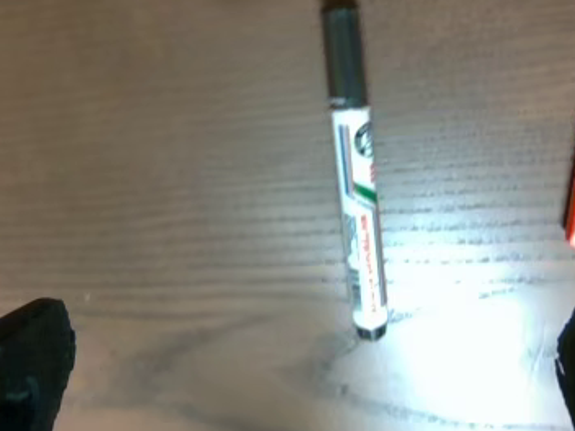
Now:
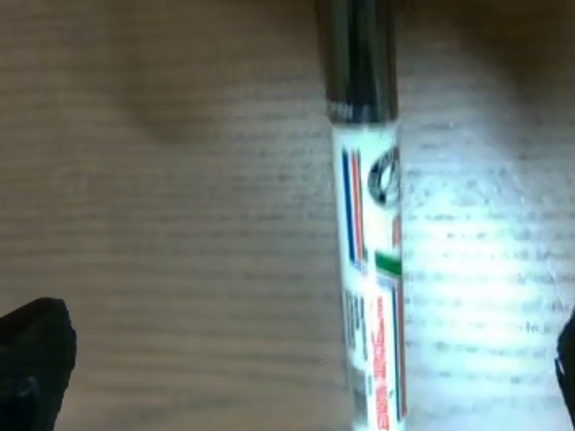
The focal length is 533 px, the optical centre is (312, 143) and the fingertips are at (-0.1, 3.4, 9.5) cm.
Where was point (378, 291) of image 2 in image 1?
[363, 211]
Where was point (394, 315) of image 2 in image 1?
[374, 227]
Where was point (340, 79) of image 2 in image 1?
[336, 84]
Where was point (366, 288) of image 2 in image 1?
[356, 210]
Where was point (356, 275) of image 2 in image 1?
[350, 202]
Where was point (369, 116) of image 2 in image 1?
[353, 103]
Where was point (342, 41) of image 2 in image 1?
[336, 64]
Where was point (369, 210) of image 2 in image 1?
[355, 159]
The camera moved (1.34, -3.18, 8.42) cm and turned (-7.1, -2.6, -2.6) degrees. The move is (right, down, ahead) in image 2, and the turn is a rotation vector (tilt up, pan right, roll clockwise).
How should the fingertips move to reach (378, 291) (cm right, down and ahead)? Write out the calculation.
Same point in image 1: (363, 211)
Lens distortion: small
With the camera's turn undone = (363, 211) rotated by (7.1, 2.6, 2.6) degrees = (385, 148)
Shift in y = 148 - 291 = -143 px
Pixels from centre = 148 - 143 = 5 px
Depth = (focal length * move down - pixels from centre * move ahead) / shift = (533 * (-3.18) - 5 * 8.42) / (-143) = (-1694.94 - 42.1) / (-143) = -1737.04 / (-143) = 12.1 cm
Right of the camera = (x - centre x) * depth / focal length = (378 - 312) * 12.1 / 533 = 1.5 cm
Down from the camera = (y - centre y) * depth / focal length = (291 - 143) * 12.1 / 533 = 3.4 cm
Offset = (right, down, depth) - fingertips = (1.5, 3.4, 12.1) - (-0.1, 3.4, 9.5) = (1.6, 0.0, 2.6) cm
If I closed now, would that point be between the fingertips? no
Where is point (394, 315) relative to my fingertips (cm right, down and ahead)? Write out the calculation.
Same point in image 1: (374, 227)
Lens distortion: small
With the camera's turn undone = (374, 227) rotated by (7.1, 2.6, 2.6) degrees = (395, 164)
Shift in y = 164 - 315 = -151 px
Pixels from centre = 164 - 143 = 21 px
Depth = (focal length * move down - pixels from centre * move ahead) / shift = (533 * (-3.18) - 21 * 8.42) / (-151) = (-1694.94 - 176.82) / (-151) = -1871.76 / (-151) = 12.4 cm
Right of the camera = (x - centre x) * depth / focal length = (394 - 312) * 12.4 / 533 = 1.9 cm
Down from the camera = (y - centre y) * depth / focal length = (315 - 143) * 12.4 / 533 = 4.0 cm
Offset = (right, down, depth) - fingertips = (1.9, 4.0, 12.4) - (-0.1, 3.4, 9.5) = (2.0, 0.6, 2.9) cm
If I closed now, would that point be between the fingertips? no
